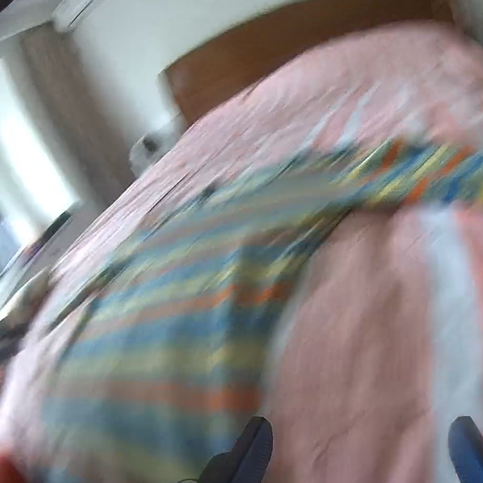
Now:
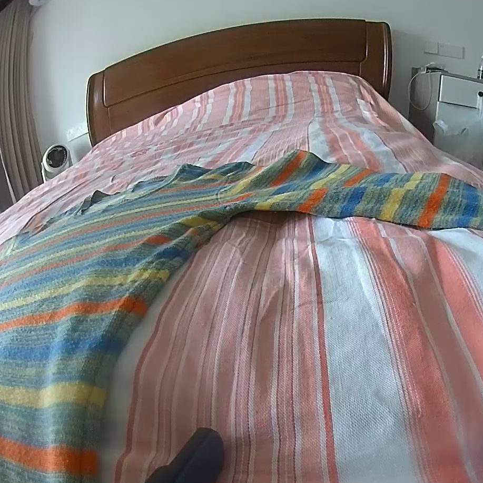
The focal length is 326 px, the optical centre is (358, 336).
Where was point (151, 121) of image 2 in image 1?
[238, 100]
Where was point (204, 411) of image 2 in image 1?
[347, 383]
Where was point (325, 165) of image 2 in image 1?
[423, 148]
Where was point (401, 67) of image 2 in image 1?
[475, 14]
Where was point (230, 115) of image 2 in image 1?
[316, 87]
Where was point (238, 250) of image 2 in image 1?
[359, 246]
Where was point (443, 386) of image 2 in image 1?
out of view
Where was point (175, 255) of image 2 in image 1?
[306, 253]
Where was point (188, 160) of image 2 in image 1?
[291, 144]
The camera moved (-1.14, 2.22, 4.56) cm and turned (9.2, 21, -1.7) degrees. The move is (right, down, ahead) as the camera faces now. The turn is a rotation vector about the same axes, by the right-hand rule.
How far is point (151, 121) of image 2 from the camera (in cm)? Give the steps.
Match in image 1: (238, 100)
Lens distortion: too large to triangulate
Depth by eye ≈ 114.5 cm
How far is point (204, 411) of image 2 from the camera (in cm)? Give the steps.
Match in image 1: (347, 383)
Lens distortion: too large to triangulate
Depth by eye ≈ 10.1 cm
